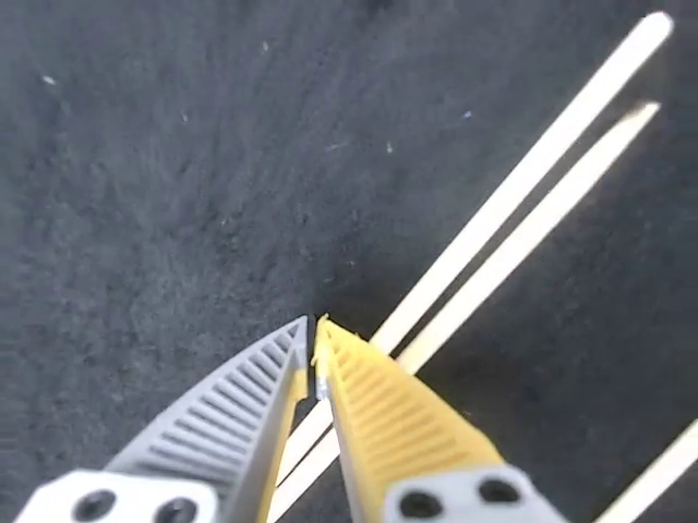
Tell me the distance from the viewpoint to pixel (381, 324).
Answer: Pixel (381, 324) has a depth from the camera of 121 mm.
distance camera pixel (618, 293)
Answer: Along the camera's viewing axis, pixel (618, 293) is 118 mm out.
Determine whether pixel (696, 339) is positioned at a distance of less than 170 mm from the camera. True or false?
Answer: true
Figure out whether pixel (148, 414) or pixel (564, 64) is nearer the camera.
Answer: Between pixel (148, 414) and pixel (564, 64), the nearer to the camera turns out to be pixel (564, 64).
